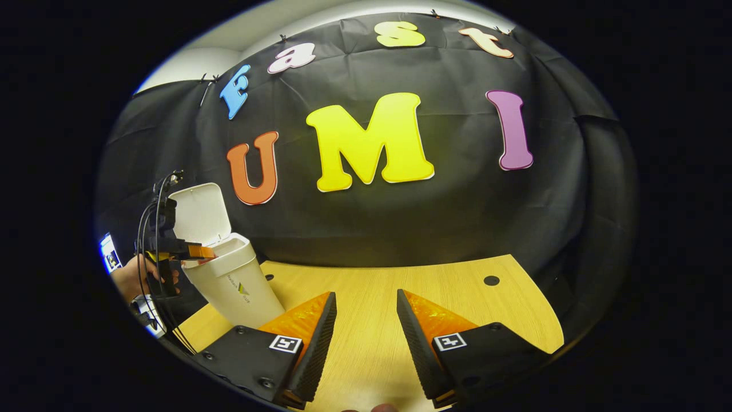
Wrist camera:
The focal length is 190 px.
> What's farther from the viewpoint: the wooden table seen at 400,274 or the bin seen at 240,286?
The wooden table.
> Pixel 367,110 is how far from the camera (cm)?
47.3 centimetres.
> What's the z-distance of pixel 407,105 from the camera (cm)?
44.2 centimetres.
